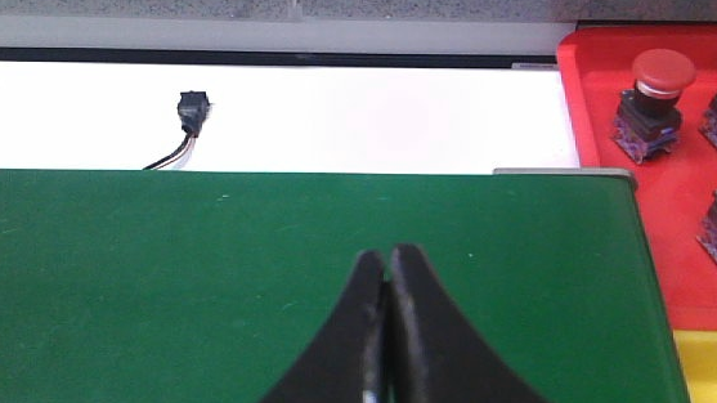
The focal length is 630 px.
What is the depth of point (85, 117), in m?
0.51
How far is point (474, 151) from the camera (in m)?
0.47
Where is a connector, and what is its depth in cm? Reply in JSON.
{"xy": [195, 104], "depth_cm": 49.1}
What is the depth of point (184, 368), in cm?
28.9
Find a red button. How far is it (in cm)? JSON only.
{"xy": [666, 70], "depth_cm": 40.1}
